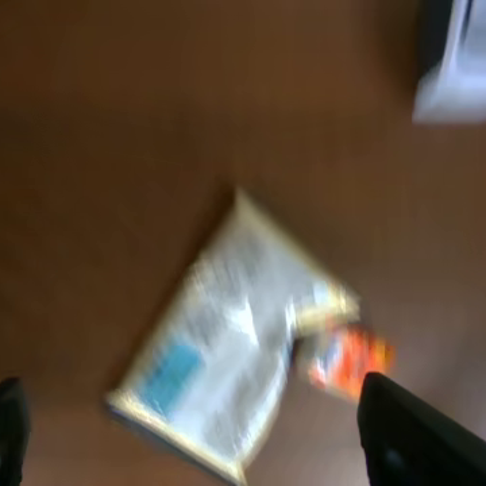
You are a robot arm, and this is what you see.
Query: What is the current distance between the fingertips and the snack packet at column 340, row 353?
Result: The fingertips are 0.318 m from the snack packet at column 340, row 353.
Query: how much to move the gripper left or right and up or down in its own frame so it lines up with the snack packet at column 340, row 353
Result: Aligning the claw with the snack packet at column 340, row 353 in gripper coordinates takes 0.126 m right and 0.181 m down.
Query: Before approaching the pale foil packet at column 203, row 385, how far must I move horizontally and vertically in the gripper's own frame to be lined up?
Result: To center the pale foil packet at column 203, row 385 on the tool axis, the gripper moves 0.006 m right and 0.197 m down.
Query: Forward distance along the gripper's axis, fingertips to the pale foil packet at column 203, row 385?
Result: Around 0.208 m forward.
